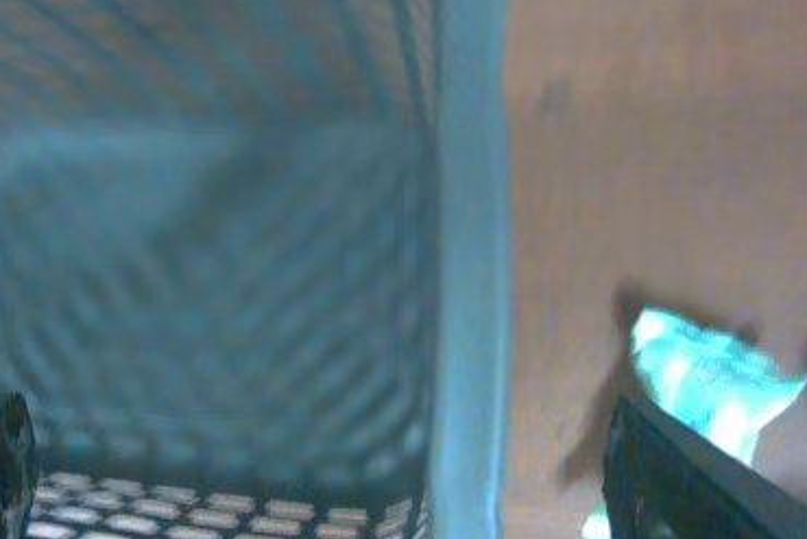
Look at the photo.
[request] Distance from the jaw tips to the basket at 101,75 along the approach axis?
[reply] Approx. 0.334 m.
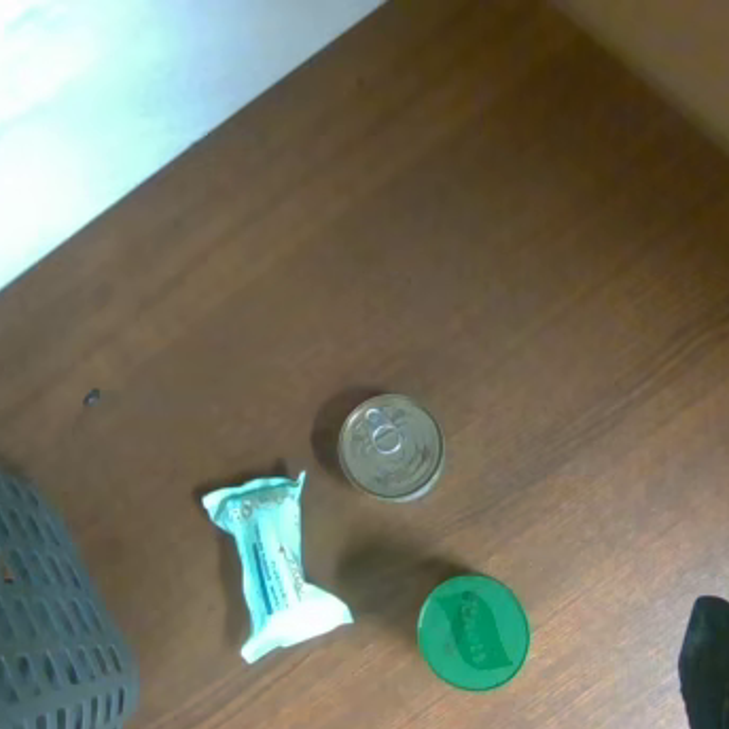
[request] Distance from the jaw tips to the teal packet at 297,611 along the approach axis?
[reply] Approx. 0.279 m.
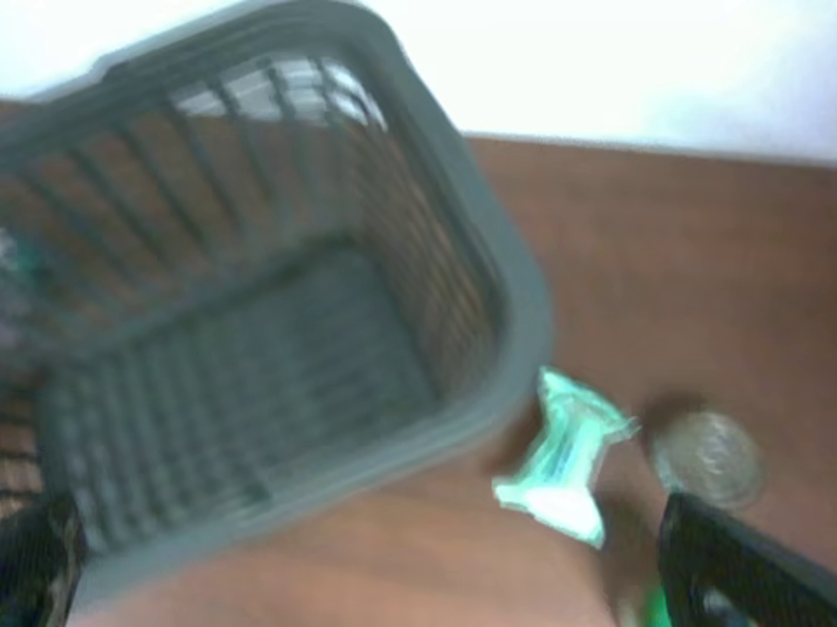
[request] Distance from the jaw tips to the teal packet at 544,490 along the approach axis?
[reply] Approx. 0.280 m.
